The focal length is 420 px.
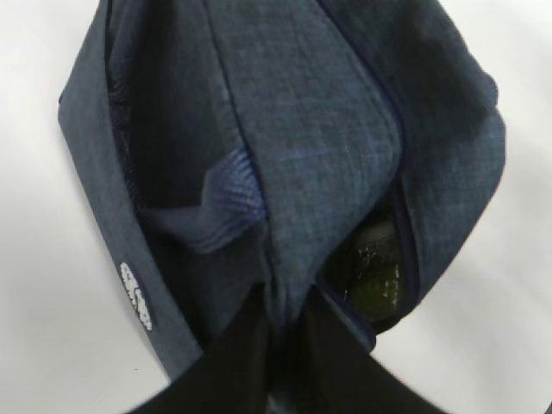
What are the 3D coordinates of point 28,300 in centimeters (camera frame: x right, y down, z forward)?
(-15.9, 6.9, 27.4)

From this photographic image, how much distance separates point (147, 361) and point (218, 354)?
0.22 metres

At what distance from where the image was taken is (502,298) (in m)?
0.33

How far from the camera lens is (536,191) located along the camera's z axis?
38.2cm

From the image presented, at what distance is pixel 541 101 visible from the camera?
0.40 m

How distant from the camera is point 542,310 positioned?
33.3cm

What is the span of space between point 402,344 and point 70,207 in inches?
10.09

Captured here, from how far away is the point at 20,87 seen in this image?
34.6 centimetres

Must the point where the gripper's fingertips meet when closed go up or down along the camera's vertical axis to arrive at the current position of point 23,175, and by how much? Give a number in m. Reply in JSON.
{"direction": "up", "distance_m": 0.048}

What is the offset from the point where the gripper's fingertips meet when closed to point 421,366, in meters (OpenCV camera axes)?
(0.099, 0.085, 0.179)

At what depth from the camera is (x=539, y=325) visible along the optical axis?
0.33m

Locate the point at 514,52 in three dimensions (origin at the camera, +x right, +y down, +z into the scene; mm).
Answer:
(227, -134, 408)

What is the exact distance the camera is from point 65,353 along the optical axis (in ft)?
0.87

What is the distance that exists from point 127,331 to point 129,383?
0.101 ft

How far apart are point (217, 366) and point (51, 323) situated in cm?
24.1

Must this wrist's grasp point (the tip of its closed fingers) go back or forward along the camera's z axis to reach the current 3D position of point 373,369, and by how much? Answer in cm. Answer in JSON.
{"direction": "back", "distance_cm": 4.4}

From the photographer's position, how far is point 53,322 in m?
0.27

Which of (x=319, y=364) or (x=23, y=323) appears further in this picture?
(x=23, y=323)

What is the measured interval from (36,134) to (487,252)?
0.37 meters

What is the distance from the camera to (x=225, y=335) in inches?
3.46

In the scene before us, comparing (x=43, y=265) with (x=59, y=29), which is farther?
(x=59, y=29)

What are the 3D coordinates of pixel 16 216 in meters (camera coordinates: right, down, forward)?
(-0.180, 0.017, 0.297)

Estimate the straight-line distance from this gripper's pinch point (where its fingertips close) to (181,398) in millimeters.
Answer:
59

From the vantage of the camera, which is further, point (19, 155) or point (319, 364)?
point (19, 155)

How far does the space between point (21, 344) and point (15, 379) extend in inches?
0.79

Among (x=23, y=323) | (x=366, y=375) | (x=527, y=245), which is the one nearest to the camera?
(x=366, y=375)

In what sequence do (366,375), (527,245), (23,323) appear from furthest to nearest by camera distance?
(527,245) > (23,323) > (366,375)
